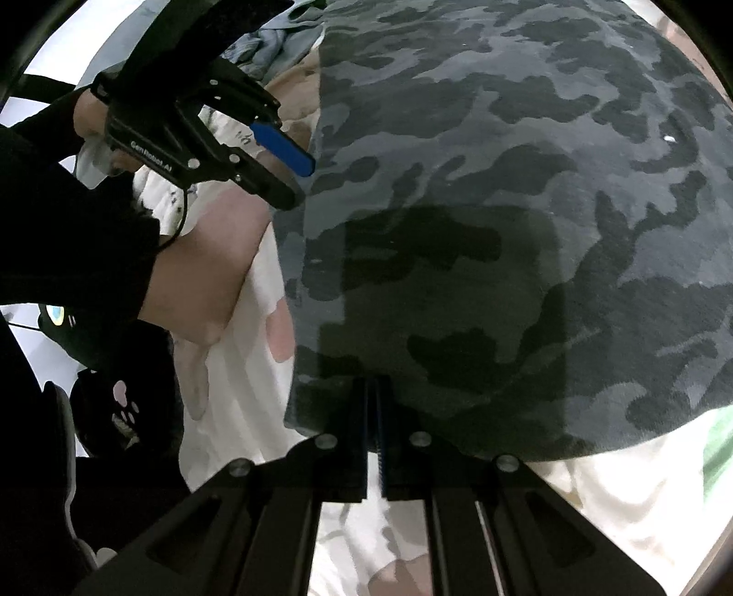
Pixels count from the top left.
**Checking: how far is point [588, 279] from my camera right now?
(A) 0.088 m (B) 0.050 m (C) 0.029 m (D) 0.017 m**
(A)

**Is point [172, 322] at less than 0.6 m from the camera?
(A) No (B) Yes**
(B)

